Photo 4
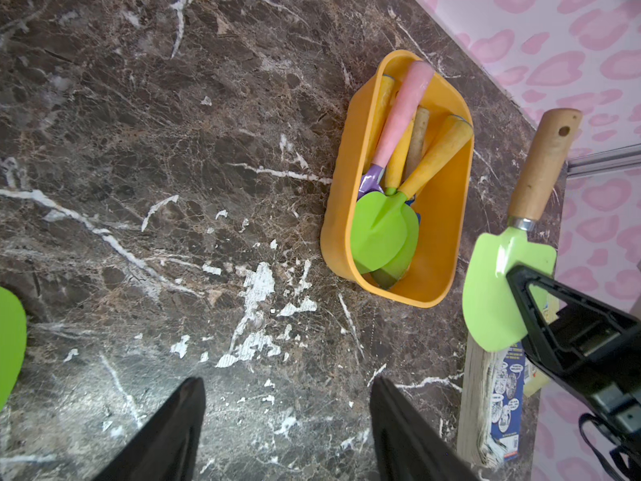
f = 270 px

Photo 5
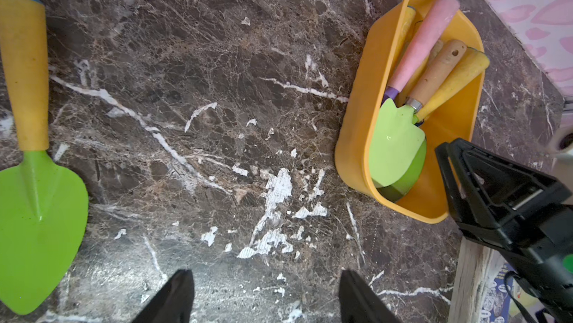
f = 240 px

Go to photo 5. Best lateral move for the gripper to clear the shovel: right.
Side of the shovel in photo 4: right.
